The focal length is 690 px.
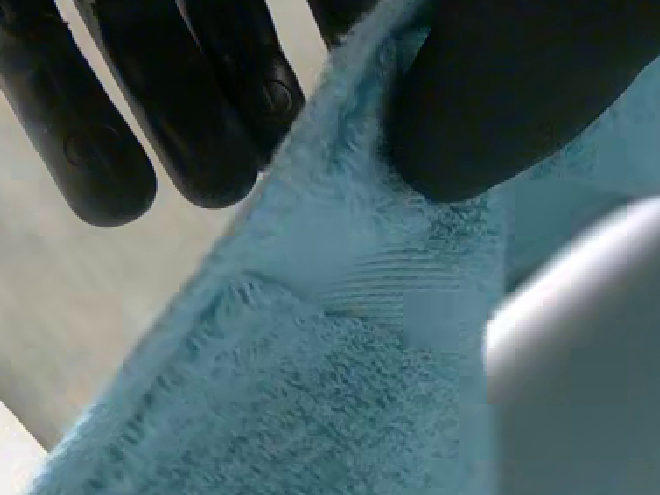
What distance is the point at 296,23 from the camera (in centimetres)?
62.2

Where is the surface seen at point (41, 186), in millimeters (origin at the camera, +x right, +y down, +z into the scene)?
(-262, -56, 607)

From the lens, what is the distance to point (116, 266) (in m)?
0.627

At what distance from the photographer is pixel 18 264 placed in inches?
24.19

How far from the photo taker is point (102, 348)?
636mm

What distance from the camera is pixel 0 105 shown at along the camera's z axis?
0.592 m

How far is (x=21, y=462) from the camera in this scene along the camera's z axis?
572 mm

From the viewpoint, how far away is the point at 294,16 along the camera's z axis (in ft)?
2.038

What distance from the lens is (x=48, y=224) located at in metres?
0.613

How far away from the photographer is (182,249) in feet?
2.080
